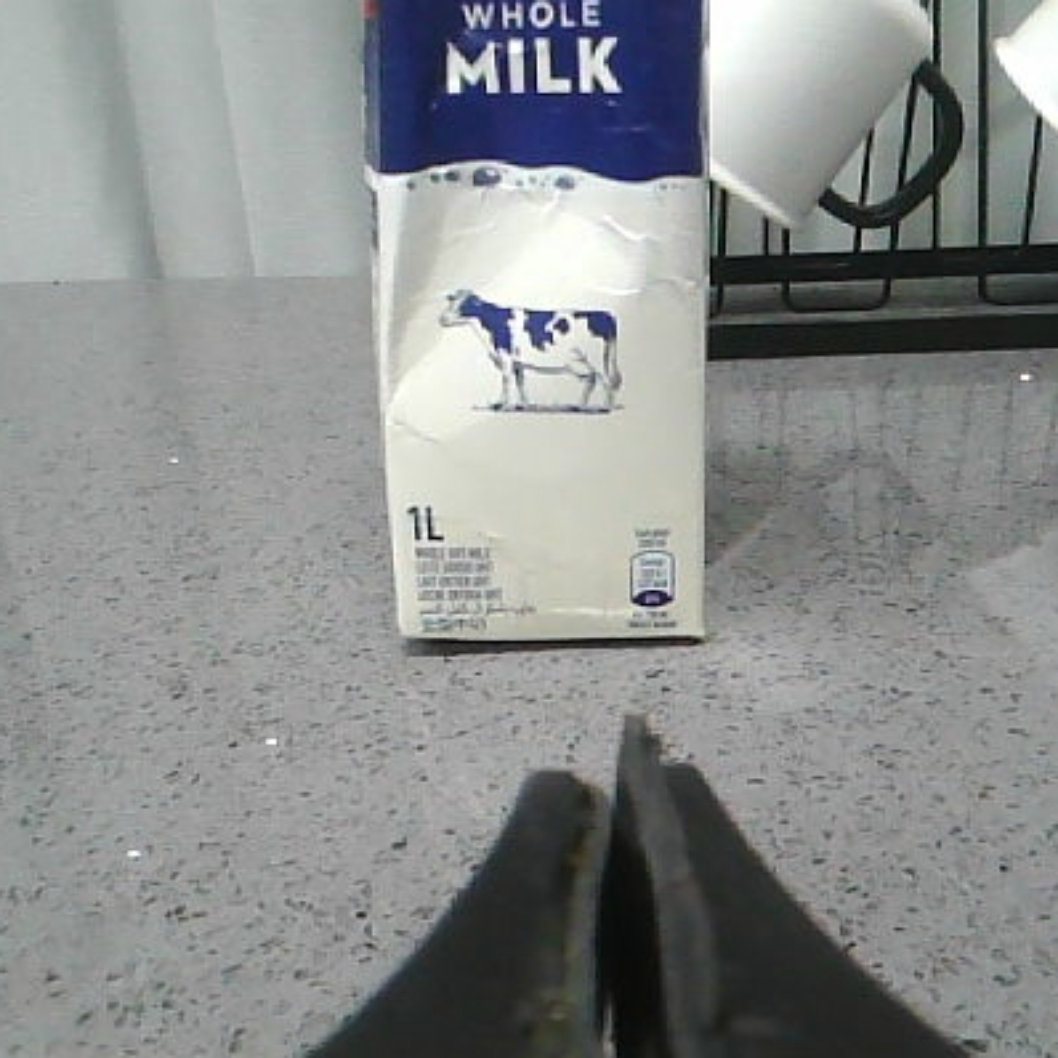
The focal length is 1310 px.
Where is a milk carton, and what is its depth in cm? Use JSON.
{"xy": [535, 131], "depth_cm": 27.1}
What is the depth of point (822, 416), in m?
0.474
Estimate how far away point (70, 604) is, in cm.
35.5
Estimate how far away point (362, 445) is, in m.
0.464
